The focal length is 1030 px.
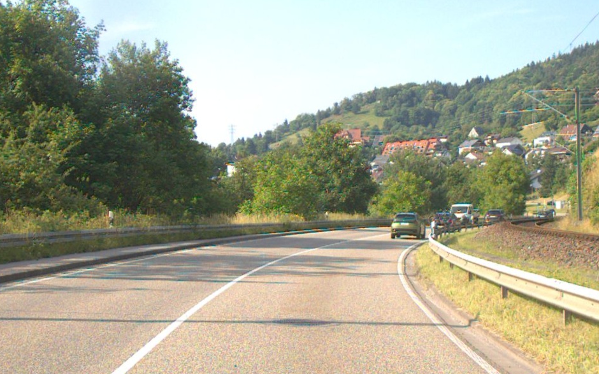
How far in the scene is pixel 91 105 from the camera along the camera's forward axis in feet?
142

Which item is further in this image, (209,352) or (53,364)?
(209,352)

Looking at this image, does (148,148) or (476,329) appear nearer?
(476,329)

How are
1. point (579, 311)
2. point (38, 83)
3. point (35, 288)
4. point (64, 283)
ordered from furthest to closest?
1. point (38, 83)
2. point (64, 283)
3. point (35, 288)
4. point (579, 311)

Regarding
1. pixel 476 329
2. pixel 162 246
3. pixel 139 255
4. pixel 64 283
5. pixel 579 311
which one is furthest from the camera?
pixel 162 246

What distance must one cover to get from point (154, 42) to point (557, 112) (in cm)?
2313

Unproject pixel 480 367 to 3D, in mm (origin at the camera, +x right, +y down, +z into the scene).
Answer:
(1904, 1812, 10800)

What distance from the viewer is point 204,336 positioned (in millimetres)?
12827

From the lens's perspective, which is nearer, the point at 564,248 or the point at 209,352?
the point at 209,352

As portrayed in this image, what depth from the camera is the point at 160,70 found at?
50368 mm

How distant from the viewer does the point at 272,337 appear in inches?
511

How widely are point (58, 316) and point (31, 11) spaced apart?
31.8 meters

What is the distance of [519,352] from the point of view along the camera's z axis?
11698 mm

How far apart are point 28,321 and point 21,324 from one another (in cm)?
49

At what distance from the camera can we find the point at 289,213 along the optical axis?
241ft

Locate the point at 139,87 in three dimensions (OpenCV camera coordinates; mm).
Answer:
(-7582, -4466, 48844)

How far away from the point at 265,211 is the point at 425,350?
6214 centimetres

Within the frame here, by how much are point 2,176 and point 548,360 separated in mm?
30384

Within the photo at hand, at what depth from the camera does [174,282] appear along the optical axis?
21.9 metres

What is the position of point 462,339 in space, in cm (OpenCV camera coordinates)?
(209, 187, 1315)

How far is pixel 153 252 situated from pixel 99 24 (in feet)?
58.0

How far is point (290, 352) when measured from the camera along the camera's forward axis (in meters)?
11.7

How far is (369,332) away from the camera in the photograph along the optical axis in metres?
13.8
